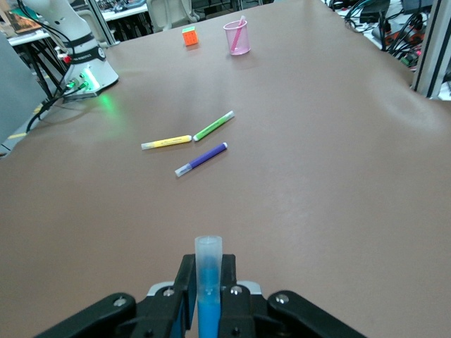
(1) What distance is the purple marker seen at 204,158 from the camera at in metres? Round it.
Solution: 0.60 m
(2) How far off is the cube from whoever took this picture in metres? Round it.
Solution: 1.27 m
(3) open gripper how much for the pink cup in metres? Round it.
Solution: 0.08 m
(4) Which is further into the scene, the pink cup or the blue marker seen at 208,246?
Solution: the pink cup
(5) What is the maximum extent of the pink cup in metres? Round it.
Solution: 0.13 m
(6) Tell me how far it is between the purple marker seen at 204,158 and the pink cup seen at 235,32. [metres] Round it.
Solution: 0.62 m
